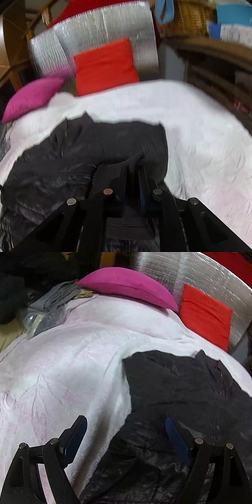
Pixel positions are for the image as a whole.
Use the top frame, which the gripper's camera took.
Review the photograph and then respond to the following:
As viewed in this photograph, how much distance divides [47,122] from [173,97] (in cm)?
56.8

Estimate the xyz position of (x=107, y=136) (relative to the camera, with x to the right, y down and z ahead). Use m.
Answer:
(-0.043, 0.025, 0.279)

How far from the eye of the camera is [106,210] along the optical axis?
0.194ft

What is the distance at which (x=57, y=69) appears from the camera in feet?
2.554

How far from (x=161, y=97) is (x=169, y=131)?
0.194 metres

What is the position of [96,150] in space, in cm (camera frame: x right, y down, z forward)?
(-6.5, 5.2, 25.1)

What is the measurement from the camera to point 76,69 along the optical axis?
723 mm

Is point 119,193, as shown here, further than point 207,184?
No

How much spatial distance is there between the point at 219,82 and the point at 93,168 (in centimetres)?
73.9

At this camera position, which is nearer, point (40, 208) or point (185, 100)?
point (40, 208)

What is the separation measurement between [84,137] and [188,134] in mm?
273

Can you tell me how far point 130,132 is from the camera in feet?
0.858

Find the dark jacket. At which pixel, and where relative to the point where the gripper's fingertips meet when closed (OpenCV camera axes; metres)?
(90, 147), offset (-0.088, 0.001, 0.136)

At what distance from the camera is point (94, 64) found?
682mm

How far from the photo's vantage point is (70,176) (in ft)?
0.684

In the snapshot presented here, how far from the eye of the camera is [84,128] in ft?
1.110

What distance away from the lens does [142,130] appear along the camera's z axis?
25.1 cm

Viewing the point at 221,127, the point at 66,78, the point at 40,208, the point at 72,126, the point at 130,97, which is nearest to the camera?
the point at 40,208
